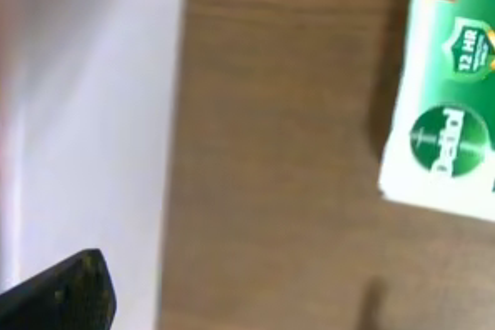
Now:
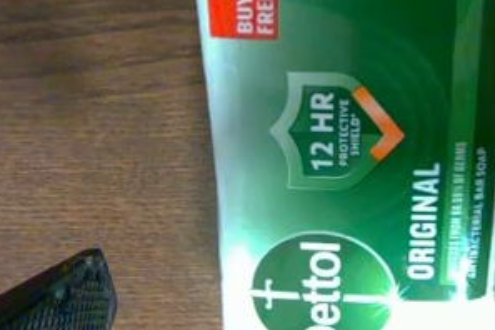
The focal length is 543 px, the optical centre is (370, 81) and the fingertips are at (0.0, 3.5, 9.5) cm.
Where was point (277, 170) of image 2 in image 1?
[440, 67]
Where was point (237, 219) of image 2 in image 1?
[412, 90]
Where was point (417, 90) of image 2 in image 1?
out of view
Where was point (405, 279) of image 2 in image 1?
out of view
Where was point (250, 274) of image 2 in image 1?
[412, 122]
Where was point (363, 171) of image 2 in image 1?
[484, 74]
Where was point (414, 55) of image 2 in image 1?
out of view
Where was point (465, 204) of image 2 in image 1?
out of view
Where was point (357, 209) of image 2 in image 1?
[477, 94]
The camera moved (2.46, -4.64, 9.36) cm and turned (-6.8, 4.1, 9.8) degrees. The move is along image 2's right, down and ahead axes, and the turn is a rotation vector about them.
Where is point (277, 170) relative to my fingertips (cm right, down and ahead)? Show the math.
In image 1: (440, 67)
Lens distortion: small
With the camera's turn undone = (440, 67) rotated by (6.8, -4.1, -9.8) degrees = (393, -6)
Disparity in y = -6 - 170 = -176 px
Pixels from centre = -6 - 81 = -87 px
Depth = (focal length * move down - pixels from centre * move ahead) / disparity = (543 * (-4.64) - (-87) * 9.36) / (-176) = (-2519.52 - (-814.32)) / (-176) = -1705.2 / (-176) = 9.7 cm
Right of the camera = (x - centre x) * depth / focal length = (277 - 370) * 9.7 / 543 = -1.7 cm
Down from the camera = (y - centre y) * depth / focal length = (170 - 81) * 9.7 / 543 = 1.6 cm
Offset = (right, down, depth) - fingertips = (-1.7, 1.6, 9.7) - (0.0, 3.5, 9.5) = (-1.7, -1.9, 0.2) cm
Between the fingers? maybe
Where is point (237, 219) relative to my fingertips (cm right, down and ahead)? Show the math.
In image 1: (412, 90)
Lens distortion: small
With the camera's turn undone = (412, 90) rotated by (6.8, -4.1, -9.8) degrees = (369, 22)
Disparity in y = 22 - 219 = -197 px
Pixels from centre = 22 - 81 = -59 px
Depth = (focal length * move down - pixels from centre * move ahead) / disparity = (543 * (-4.64) - (-59) * 9.36) / (-197) = (-2519.52 - (-552.24)) / (-197) = -1967.28 / (-197) = 10.0 cm
Right of the camera = (x - centre x) * depth / focal length = (237 - 370) * 10.0 / 543 = -2.4 cm
Down from the camera = (y - centre y) * depth / focal length = (219 - 81) * 10.0 / 543 = 2.5 cm
Offset = (right, down, depth) - fingertips = (-2.4, 2.5, 10.0) - (0.0, 3.5, 9.5) = (-2.4, -1.0, 0.5) cm
Between the fingers? maybe
